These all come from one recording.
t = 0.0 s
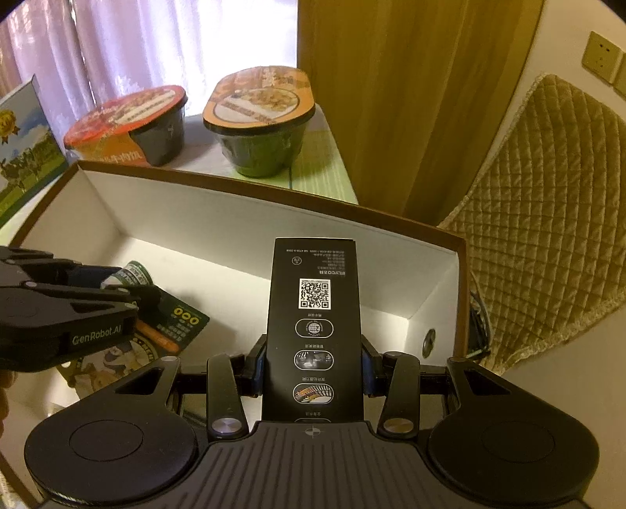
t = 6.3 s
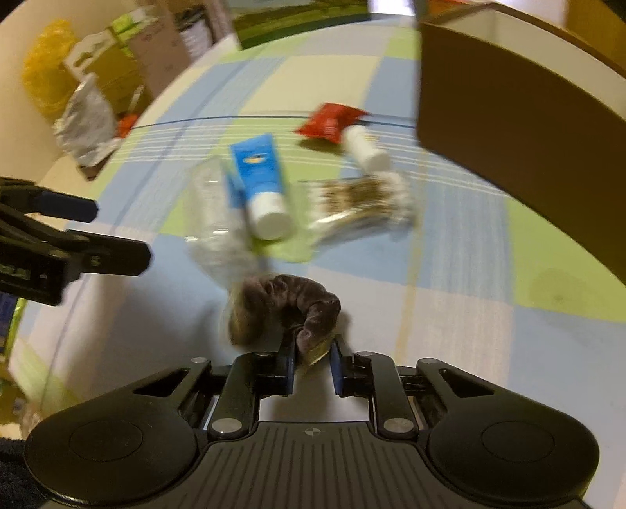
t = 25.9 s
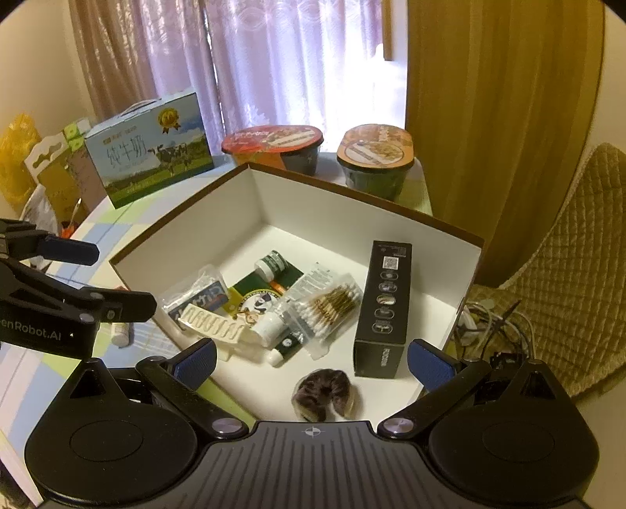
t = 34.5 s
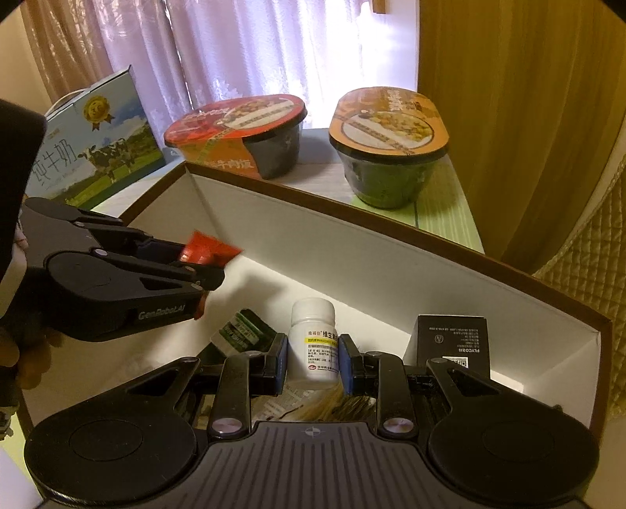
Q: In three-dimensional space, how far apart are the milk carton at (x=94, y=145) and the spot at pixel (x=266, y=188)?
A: 39.8 cm
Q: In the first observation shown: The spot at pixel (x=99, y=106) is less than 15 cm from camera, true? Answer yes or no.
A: No
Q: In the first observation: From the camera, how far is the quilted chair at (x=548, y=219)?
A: 41.0 cm
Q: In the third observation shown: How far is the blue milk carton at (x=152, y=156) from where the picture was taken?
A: 55.8 cm
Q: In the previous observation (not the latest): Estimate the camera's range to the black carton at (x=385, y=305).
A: 26.0 cm
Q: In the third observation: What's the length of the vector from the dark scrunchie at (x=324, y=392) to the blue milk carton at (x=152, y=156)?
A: 60.2 cm
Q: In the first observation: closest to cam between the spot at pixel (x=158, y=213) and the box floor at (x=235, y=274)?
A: The spot at pixel (x=158, y=213)
